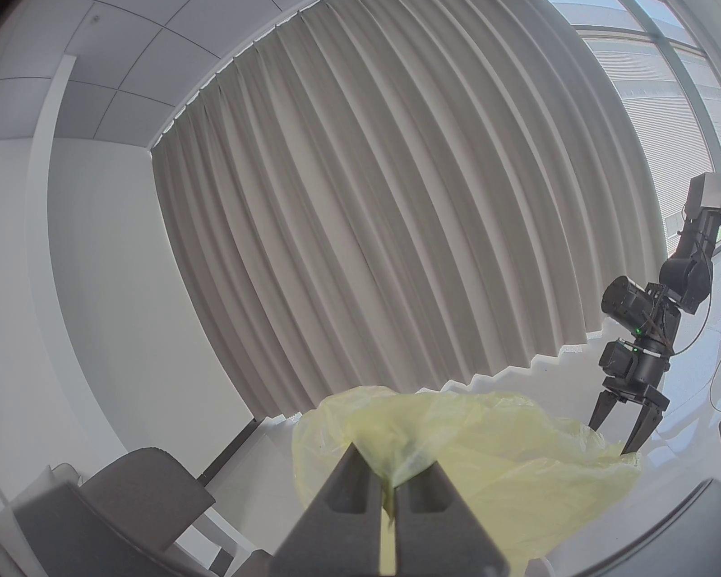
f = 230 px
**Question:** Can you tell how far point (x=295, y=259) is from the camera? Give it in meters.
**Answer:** 1.49m

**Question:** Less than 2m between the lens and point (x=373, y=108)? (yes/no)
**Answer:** yes

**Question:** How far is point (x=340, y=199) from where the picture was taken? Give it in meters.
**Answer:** 1.34m

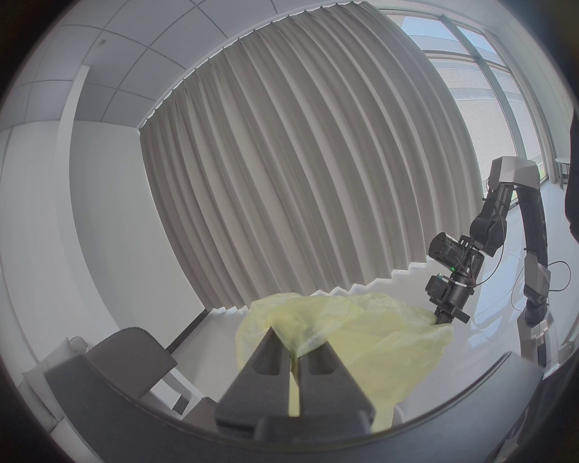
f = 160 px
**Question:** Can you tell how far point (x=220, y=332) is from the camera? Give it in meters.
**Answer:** 1.42m

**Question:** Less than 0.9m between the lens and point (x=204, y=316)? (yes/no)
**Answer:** no

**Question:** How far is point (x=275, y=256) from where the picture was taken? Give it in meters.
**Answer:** 1.48m

